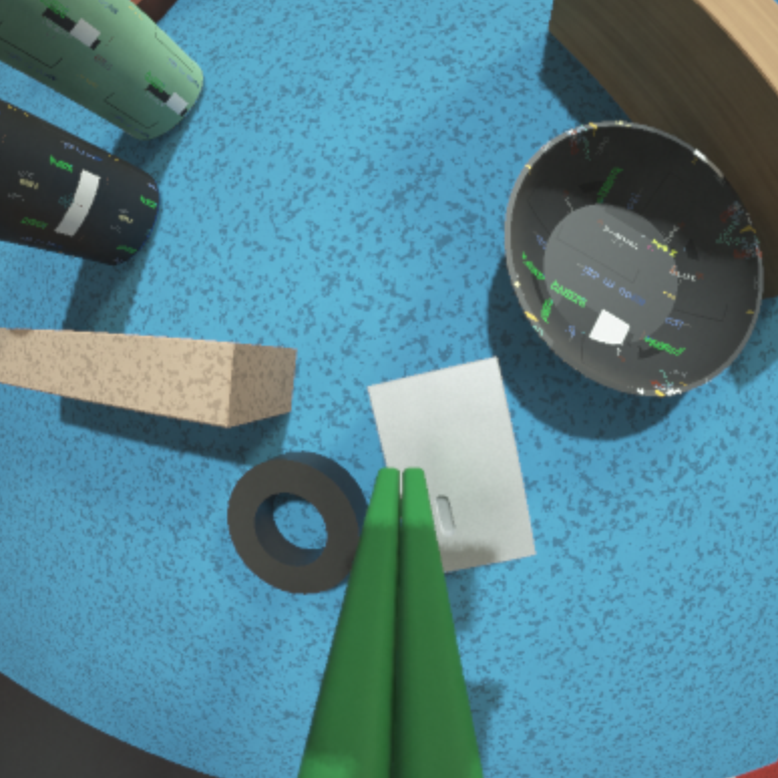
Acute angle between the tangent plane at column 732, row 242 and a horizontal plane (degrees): 73
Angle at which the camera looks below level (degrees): 79
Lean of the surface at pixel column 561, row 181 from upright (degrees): 28
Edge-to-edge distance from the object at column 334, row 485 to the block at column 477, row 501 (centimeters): 2.3
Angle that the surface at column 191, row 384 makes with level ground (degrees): 0
